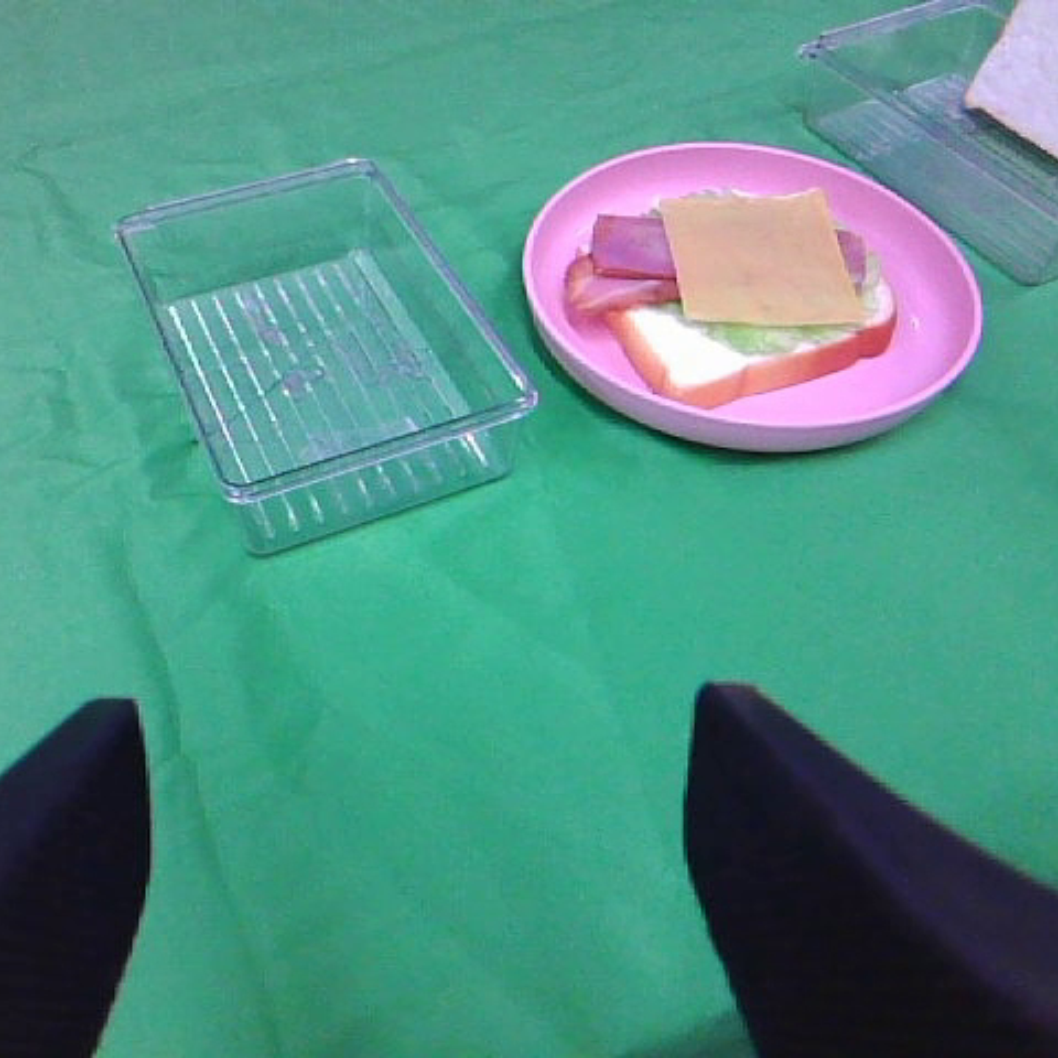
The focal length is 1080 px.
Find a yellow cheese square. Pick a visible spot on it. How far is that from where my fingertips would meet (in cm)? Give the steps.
Where the fingertips would meet: at (408, 766), depth ~ 12.1 cm
Yellow cheese square: at (759, 258), depth ~ 52.0 cm
Forward = object depth - fingertip depth = 52.0 - 12.1 = 39.9 cm
Right of the fingertips ~ 16.7 cm
Down from the fingertips ~ -13.7 cm
Total distance = sqrt(forward**2 + right**2 + down**2) = sqrt(39.9**2 + 16.7**2 + (-13.7)**2) = 45.4 cm
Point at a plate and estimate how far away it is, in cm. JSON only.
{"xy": [838, 408], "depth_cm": 49.5}
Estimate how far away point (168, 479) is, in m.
0.47
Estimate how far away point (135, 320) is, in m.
0.54
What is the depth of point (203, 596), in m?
0.43
